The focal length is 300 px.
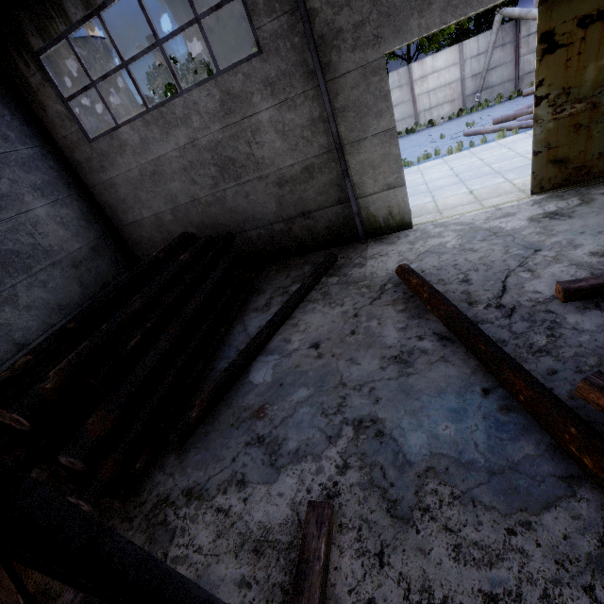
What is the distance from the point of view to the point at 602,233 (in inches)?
210

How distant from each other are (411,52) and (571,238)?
90214 millimetres

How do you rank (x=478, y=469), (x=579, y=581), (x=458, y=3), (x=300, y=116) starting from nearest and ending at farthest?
1. (x=579, y=581)
2. (x=478, y=469)
3. (x=458, y=3)
4. (x=300, y=116)

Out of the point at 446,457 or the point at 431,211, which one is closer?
the point at 446,457

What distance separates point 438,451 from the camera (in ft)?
10.9

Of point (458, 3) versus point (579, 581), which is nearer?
point (579, 581)

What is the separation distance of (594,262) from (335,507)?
540 centimetres

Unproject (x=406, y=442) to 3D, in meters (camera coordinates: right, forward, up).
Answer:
(1.22, 3.54, -1.64)

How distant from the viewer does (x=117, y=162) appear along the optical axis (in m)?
8.70

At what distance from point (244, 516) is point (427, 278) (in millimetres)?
5011

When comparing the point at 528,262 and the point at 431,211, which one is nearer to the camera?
the point at 528,262

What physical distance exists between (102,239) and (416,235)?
9565mm

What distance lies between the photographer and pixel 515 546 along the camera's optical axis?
2520mm

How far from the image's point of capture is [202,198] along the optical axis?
8.82 meters

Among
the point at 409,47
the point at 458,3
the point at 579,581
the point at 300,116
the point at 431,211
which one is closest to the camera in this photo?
the point at 579,581

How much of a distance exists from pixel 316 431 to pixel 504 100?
923 inches

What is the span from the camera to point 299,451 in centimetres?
391

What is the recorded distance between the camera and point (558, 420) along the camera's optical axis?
2893mm

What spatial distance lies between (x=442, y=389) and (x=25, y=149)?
11.4m

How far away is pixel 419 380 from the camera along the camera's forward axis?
4.16 metres

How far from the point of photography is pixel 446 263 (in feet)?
20.4

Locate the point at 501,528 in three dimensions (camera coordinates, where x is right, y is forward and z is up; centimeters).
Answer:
(175, 264, -198)

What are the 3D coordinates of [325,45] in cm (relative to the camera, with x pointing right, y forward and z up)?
(48, 629, 534)
